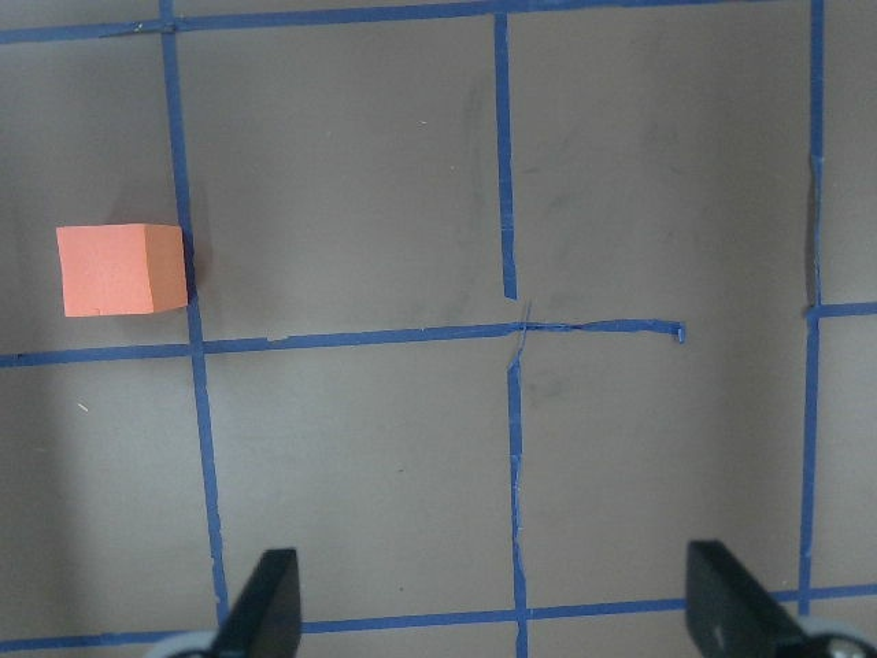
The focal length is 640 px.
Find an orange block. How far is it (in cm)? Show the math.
Location: (119, 267)
Endpoints: (120, 225), (124, 313)
Span in pixels = sqrt((124 - 120)^2 + (313 - 225)^2) = 88 px
True span: about 5.8 cm
Depth = focal length * true span / span in pixels = 640 * 5.8 / 88 = 42.2 cm
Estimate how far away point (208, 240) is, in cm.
48.0
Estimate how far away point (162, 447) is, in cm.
50.0
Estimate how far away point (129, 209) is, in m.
0.476
